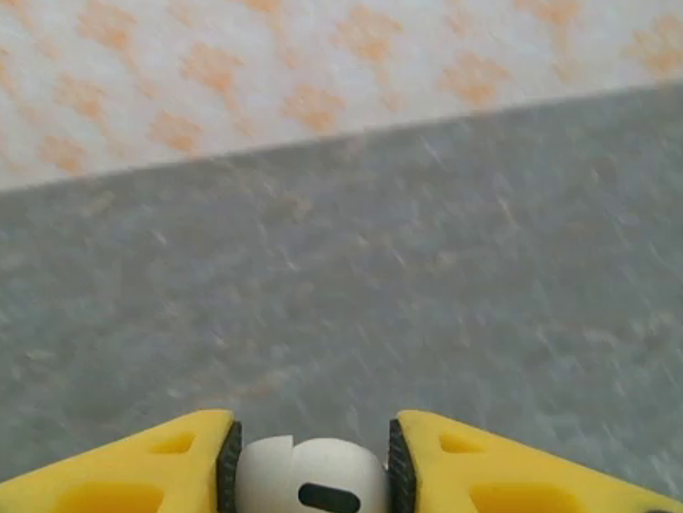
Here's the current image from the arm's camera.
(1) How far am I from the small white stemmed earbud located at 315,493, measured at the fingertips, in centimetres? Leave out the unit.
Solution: 0.9
